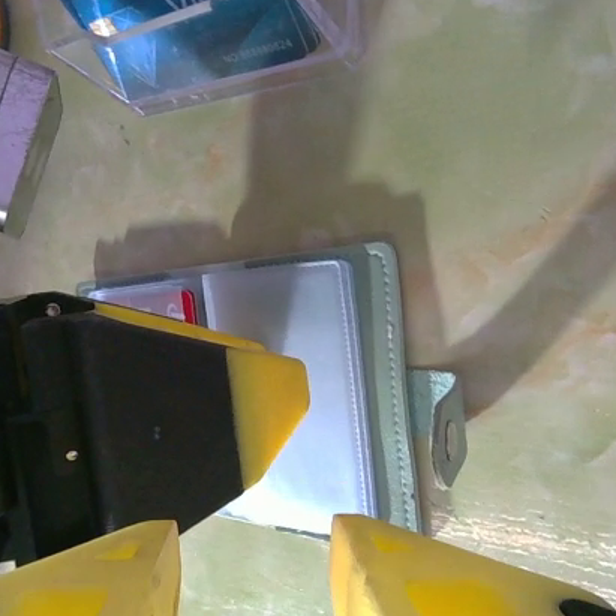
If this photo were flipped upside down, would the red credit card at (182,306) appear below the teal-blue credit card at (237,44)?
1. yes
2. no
2
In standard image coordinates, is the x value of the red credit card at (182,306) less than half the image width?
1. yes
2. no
1
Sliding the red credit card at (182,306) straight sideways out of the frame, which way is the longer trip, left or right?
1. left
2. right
2
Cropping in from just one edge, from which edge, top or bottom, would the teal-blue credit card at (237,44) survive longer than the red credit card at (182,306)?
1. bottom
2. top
1
